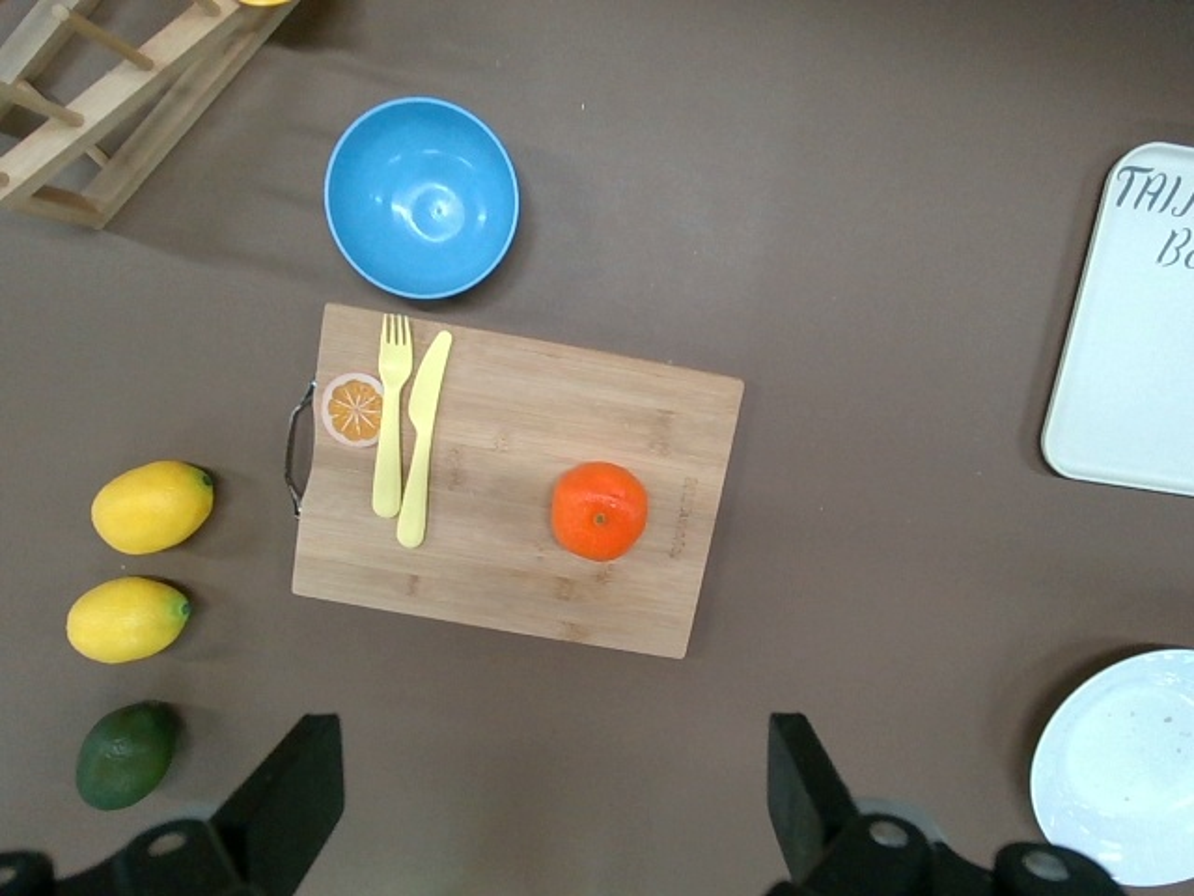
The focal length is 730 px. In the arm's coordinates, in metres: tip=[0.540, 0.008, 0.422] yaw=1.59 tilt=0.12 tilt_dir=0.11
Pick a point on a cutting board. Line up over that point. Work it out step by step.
Cutting board: at (532, 409)
Where the gripper would land: (584, 427)
Error right in the picture ≈ -0.041 m
Error up in the picture ≈ 0.015 m
Picture right, in the arm's axes = (cos(yaw), sin(yaw)) = (cos(1.59), sin(1.59)) = (-0.019, 1.000)
Picture up, in the arm's axes = (-sin(yaw), cos(yaw)) = (-1.000, -0.019)
Move = error right · picture right + error up · picture up = -0.041 · (-0.019, 1.000) + 0.015 · (-1.000, -0.019) = (-0.014, -0.041) m
Target = tip + move = (0.540, 0.008) + (-0.014, -0.041) = (0.526, -0.033) m
Length of the move = √((-0.014)² + (-0.041)²) = 0.043 m
Lined up before moving (within 0.02 m)? 0.043 ≥ 0.02, so no
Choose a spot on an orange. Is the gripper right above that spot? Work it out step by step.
Orange: at (599, 499)
Where the gripper would land: (584, 427)
Error right in the picture ≈ 0.011 m
Error up in the picture ≈ -0.044 m
Picture right, in the arm's axes = (cos(yaw), sin(yaw)) = (cos(1.59), sin(1.59)) = (-0.019, 1.000)
Picture up, in the arm's axes = (-sin(yaw), cos(yaw)) = (-1.000, -0.019)
Move = error right · picture right + error up · picture up = 0.011 · (-0.019, 1.000) + (-0.044) · (-1.000, -0.019) = (0.044, 0.012) m
Target = tip + move = (0.540, 0.008) + (0.044, 0.012) = (0.584, 0.020) m
Length of the move = √(0.044² + 0.012²) = 0.046 m
Lined up (within 0.02 m)? 0.046 ≥ 0.02, so no
